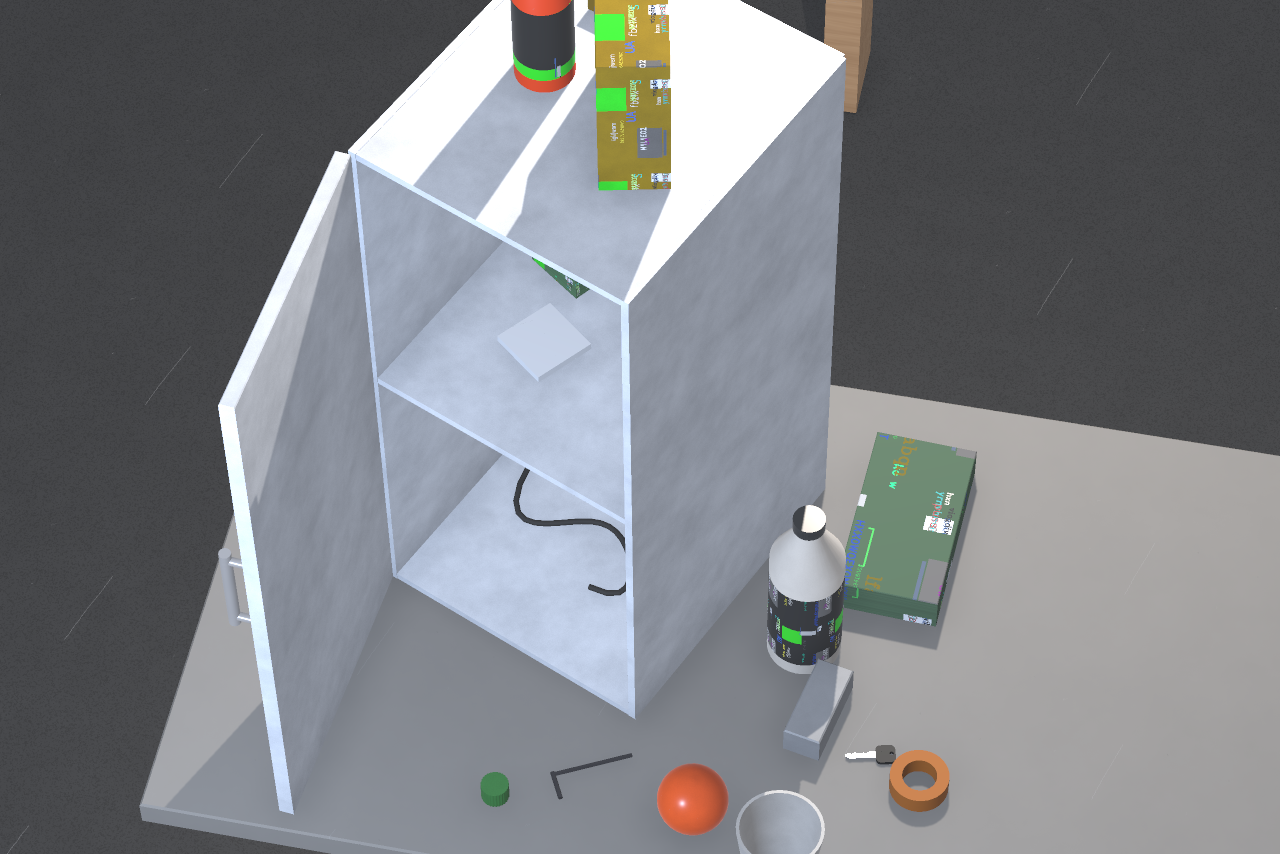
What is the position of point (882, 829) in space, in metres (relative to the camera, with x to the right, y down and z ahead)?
(0.220, 0.366, 3.756)

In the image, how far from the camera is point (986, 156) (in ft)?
17.191

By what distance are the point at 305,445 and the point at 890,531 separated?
2.177ft

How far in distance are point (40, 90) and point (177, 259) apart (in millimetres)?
340

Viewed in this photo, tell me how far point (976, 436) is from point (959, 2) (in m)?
1.492

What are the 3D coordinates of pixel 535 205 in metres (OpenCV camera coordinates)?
(-0.086, -0.181, 3.385)

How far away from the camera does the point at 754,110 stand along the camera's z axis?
344.3cm

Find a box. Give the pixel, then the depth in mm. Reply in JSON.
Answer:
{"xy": [633, 94], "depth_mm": 3297}

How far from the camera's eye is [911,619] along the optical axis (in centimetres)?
388.5

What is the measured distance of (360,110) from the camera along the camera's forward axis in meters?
5.293

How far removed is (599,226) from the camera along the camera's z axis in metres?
3.371

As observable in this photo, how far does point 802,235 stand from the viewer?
11.780 ft

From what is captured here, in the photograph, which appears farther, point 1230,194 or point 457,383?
point 1230,194

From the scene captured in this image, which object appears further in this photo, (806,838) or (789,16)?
(789,16)

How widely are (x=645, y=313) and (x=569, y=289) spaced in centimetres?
36.2

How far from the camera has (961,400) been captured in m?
5.013

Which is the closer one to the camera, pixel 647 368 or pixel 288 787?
pixel 647 368

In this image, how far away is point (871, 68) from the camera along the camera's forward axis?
17.482ft

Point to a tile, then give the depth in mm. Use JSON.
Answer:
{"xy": [544, 342], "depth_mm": 3681}
